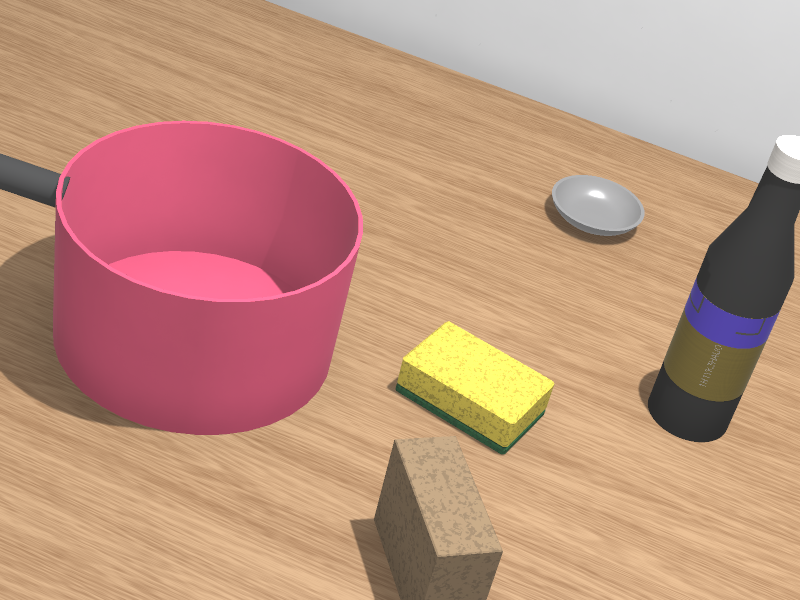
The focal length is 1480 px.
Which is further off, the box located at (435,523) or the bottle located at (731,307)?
The bottle
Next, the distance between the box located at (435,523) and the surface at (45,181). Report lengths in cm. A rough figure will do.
34 cm
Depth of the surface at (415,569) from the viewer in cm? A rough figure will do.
86 cm
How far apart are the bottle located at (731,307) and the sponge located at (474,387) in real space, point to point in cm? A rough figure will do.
18 cm
